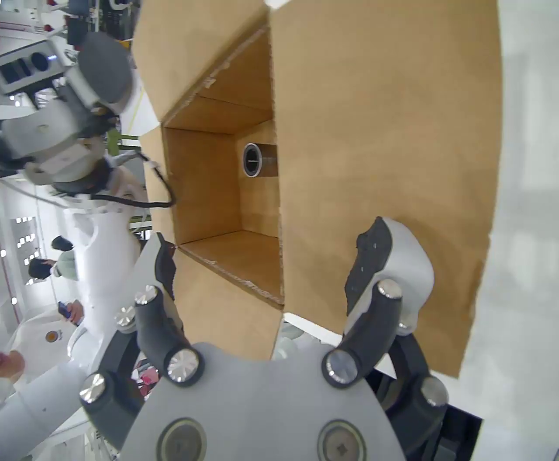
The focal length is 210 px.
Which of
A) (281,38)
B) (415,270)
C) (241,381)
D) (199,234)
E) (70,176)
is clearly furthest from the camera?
(199,234)

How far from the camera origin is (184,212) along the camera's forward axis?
0.415 meters

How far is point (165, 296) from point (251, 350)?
0.527ft

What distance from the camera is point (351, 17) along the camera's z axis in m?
0.107

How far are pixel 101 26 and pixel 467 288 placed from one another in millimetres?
5233

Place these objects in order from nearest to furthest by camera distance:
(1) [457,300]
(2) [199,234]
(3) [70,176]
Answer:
(1) [457,300], (3) [70,176], (2) [199,234]

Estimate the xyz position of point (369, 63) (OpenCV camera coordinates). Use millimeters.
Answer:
(53, -87, 107)

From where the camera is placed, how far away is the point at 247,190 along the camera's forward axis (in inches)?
18.23

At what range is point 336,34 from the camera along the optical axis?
0.374 ft

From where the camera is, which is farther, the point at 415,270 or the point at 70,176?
the point at 70,176

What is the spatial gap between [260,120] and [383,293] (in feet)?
1.231

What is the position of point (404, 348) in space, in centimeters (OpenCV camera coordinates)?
(5.0, 4.8, 7.4)

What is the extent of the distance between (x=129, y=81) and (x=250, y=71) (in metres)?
0.118

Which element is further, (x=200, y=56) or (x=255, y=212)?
(x=255, y=212)

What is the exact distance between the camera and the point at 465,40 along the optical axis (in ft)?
0.260

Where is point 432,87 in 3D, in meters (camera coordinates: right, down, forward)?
(0.077, -0.065, 0.092)

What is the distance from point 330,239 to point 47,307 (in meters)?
7.486

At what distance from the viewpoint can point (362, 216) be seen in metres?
0.126

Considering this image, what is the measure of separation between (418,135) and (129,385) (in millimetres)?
160

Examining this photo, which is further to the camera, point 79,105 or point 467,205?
point 79,105

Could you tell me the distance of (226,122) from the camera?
37.6 cm

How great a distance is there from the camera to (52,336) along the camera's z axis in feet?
14.585

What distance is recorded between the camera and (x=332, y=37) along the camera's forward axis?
0.116 m
